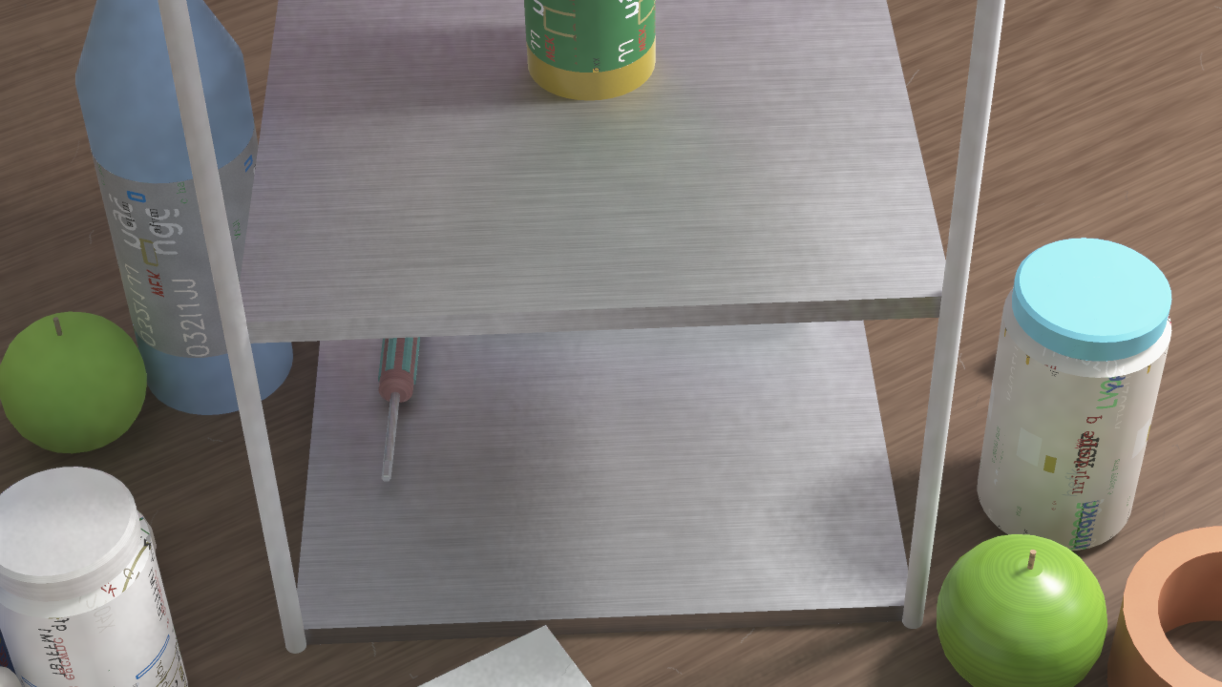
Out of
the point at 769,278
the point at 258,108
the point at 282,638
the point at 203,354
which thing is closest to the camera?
the point at 769,278

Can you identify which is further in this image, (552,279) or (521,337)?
(521,337)

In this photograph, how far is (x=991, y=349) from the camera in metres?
1.087

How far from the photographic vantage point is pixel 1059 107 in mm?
1233

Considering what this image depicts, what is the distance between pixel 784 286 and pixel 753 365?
0.240 meters

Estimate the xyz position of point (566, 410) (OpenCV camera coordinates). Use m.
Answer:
(-0.022, 0.033, 1.045)

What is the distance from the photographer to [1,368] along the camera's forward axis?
1020 mm

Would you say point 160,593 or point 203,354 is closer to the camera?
point 160,593

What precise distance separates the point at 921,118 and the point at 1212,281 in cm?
20.0

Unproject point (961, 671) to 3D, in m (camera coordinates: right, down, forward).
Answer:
(0.151, 0.141, 0.908)

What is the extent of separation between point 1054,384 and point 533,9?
0.276m

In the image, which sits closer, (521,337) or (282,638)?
(282,638)

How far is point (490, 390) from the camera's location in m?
1.056

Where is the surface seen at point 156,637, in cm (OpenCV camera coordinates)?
(-18.9, 12.2, 87.9)

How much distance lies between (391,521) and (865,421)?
236 mm

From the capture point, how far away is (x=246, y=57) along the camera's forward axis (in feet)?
4.210

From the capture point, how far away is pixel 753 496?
1001 millimetres

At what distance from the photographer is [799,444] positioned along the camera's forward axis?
1026 mm

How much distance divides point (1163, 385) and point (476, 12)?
39.4 cm

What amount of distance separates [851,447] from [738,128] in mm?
197

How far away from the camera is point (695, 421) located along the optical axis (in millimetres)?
1038

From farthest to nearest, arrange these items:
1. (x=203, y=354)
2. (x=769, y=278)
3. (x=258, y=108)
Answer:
(x=258, y=108) > (x=203, y=354) > (x=769, y=278)

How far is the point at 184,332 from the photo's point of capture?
1.024 meters
